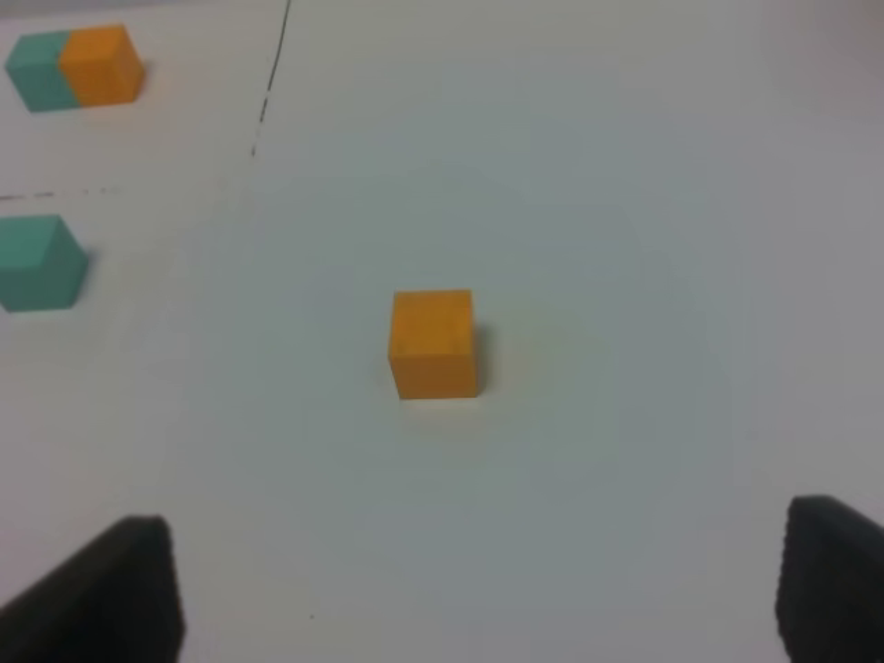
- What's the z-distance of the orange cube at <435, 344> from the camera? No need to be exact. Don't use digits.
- forty centimetres
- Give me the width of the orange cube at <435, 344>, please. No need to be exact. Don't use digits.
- four centimetres
